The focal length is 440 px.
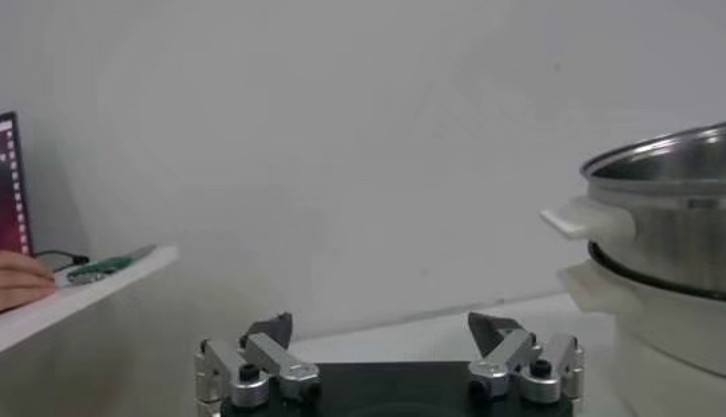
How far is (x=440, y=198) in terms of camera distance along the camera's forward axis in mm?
657

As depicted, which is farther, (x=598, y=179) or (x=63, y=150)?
(x=63, y=150)

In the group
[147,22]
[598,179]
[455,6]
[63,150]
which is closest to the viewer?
[598,179]

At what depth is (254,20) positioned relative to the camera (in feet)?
2.141

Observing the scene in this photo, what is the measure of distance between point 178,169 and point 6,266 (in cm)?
30.4

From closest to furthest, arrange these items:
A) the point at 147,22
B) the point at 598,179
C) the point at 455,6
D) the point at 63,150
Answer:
the point at 598,179 → the point at 455,6 → the point at 147,22 → the point at 63,150

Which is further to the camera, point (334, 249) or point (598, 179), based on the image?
point (334, 249)

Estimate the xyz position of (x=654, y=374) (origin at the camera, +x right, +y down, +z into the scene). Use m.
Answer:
(0.216, 0.123, 0.322)

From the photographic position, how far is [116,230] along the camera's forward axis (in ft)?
2.424

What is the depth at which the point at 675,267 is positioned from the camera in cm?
28.0

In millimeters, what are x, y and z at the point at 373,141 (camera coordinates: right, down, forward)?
(16, -100, 656)

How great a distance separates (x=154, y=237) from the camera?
0.731m

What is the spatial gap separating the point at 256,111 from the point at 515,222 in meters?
0.424

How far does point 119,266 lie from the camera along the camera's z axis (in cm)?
51.7

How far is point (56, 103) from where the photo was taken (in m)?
0.719

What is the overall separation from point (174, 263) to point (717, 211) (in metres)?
0.717

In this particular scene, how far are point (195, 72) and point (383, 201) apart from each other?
350 millimetres

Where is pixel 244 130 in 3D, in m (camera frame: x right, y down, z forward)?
(-0.184, -0.121, 0.681)

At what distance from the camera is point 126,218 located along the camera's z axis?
733 millimetres

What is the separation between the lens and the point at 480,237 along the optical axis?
0.659m

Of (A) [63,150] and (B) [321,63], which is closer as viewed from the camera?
(B) [321,63]

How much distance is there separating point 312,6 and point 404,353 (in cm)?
50.6

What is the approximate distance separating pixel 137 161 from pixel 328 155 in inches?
12.62
